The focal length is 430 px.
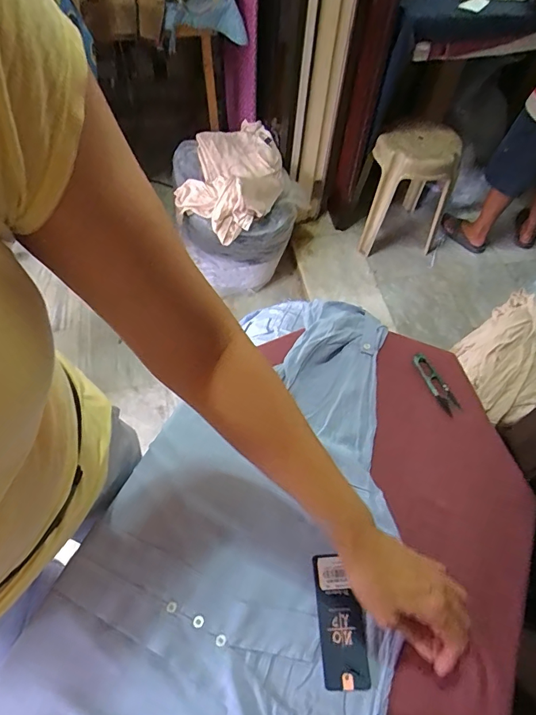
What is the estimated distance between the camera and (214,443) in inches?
21.83

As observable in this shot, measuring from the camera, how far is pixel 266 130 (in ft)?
5.357

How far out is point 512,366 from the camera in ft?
3.019

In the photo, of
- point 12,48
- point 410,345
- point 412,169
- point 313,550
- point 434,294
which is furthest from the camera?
point 434,294

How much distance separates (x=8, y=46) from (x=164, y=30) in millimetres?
1573

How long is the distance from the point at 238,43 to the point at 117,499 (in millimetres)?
1623

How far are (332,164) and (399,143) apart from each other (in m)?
0.318

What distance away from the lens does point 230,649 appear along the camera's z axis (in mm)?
428

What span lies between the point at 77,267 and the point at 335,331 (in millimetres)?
405

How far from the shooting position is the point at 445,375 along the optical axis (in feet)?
2.014

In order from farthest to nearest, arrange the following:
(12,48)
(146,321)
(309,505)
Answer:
(309,505), (146,321), (12,48)

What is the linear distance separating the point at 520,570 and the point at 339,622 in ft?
0.687

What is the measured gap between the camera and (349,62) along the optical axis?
1.450 m

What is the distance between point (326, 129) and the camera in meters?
1.560

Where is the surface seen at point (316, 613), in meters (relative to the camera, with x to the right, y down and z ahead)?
(0.050, 0.267, 0.446)

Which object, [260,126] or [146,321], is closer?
[146,321]

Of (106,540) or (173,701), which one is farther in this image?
(106,540)

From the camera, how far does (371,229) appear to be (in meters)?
1.787

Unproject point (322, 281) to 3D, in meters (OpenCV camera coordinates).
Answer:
(0.224, -0.308, 1.742)

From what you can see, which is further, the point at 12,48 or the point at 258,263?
the point at 258,263

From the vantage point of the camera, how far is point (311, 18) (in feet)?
4.247

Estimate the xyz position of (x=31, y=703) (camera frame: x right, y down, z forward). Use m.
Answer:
(-0.226, 0.330, 0.409)

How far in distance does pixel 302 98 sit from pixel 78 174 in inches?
59.91
